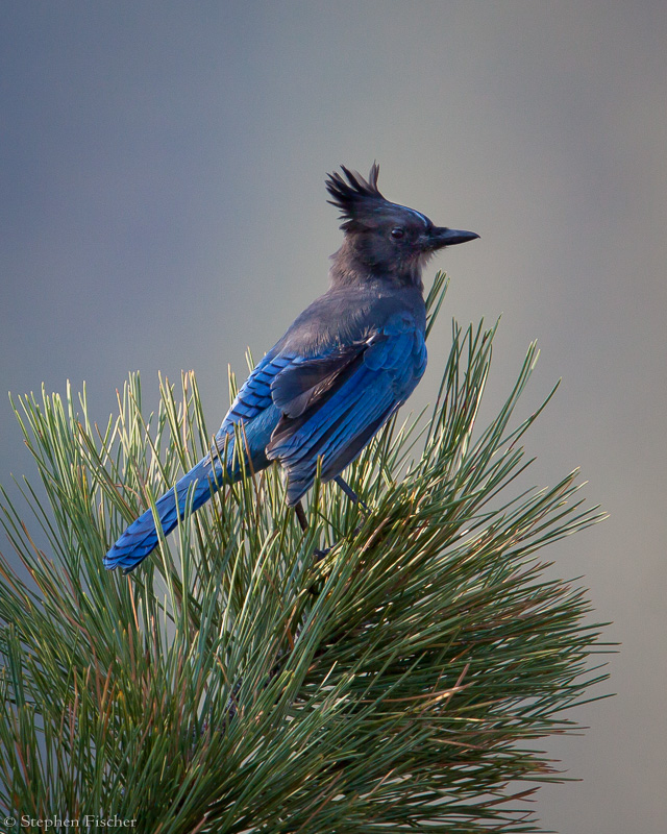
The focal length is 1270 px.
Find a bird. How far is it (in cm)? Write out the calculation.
Pixel: (322, 365)
Edge pixels: (128, 571), (428, 221)
Apparent size = sqrt((428 - 128)^2 + (571 - 221)^2) = 461 px
Real size ≈ 27.0 cm
Depth = focal length * real size / apparent size = 1270 * 27.0 / 461 = 74.4 cm
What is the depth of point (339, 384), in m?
0.73
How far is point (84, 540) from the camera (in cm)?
57.9
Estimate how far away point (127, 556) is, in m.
0.56
